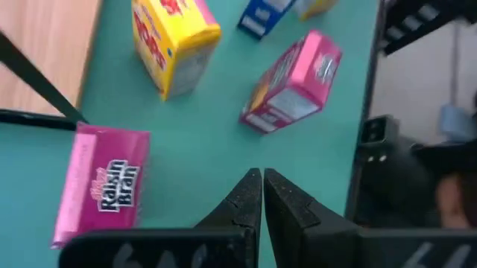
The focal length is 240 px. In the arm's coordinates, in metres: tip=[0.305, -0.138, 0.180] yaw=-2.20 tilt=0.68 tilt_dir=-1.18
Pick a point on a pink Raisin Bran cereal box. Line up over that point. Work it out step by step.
Pink Raisin Bran cereal box: pixel (109, 152)
Where the gripper would land: (188, 186)
Gap right in the picture ~ -0.070 m
Gap up in the picture ~ 0.017 m
Picture right, in the arm's axes = (cos(yaw), sin(yaw)) = (cos(-2.20), sin(-2.20)) = (-0.589, -0.808)
Picture up, in the arm's axes = (-sin(yaw), cos(yaw)) = (0.808, -0.589)
Move = gap right * picture right + gap up * picture up = -0.070 * (-0.589, -0.808) + 0.017 * (0.808, -0.589) = (0.055, 0.047) m
Goal = tip + move = (0.305, -0.138) + (0.055, 0.047) = (0.360, -0.091) m
Distance to move = sqrt(0.055**2 + 0.047**2) = 0.072 m
Lined up before the move (within 0.02 m)? 0.072 >= 0.02, so no
